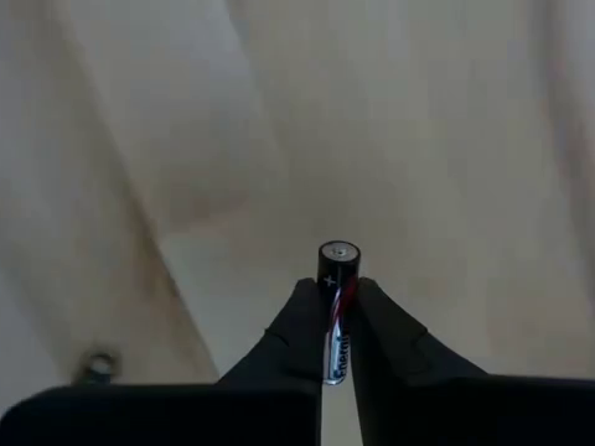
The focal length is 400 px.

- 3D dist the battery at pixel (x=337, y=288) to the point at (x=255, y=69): 6 cm.
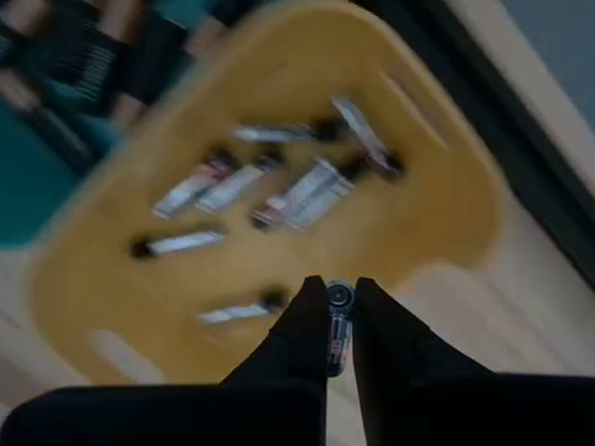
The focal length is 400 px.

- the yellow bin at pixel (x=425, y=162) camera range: 17 cm.
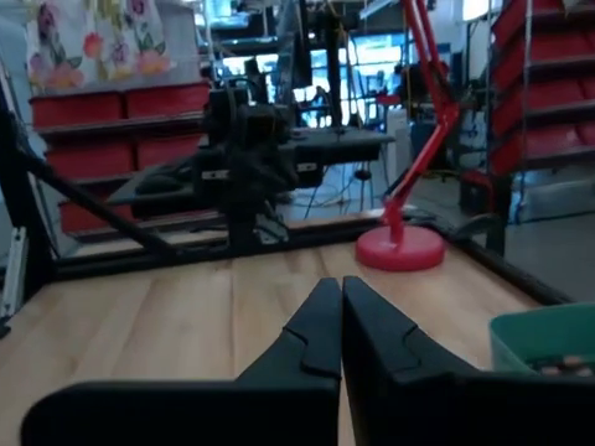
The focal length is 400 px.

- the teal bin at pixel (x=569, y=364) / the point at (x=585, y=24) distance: 359 cm.
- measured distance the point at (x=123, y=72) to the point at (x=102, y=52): 15 cm.
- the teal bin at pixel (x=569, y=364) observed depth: 38 cm.
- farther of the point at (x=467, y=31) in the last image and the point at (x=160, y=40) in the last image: The point at (x=467, y=31) in the last image.
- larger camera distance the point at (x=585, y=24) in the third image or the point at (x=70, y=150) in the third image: The point at (x=585, y=24) in the third image.
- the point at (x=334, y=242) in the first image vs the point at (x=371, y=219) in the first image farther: The point at (x=371, y=219) in the first image.
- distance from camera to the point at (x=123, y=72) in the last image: 238 cm.
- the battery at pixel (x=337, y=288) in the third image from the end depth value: 9 cm.
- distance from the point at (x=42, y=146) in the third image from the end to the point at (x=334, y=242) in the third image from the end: 8 cm.
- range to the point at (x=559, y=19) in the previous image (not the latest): 16 cm.
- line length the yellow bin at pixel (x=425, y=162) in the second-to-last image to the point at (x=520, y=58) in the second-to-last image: 5 cm.
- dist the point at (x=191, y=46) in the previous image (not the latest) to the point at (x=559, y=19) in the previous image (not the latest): 15 cm.
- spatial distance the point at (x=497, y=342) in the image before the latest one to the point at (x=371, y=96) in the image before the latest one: 14 cm.
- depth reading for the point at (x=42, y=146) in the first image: 11 cm.
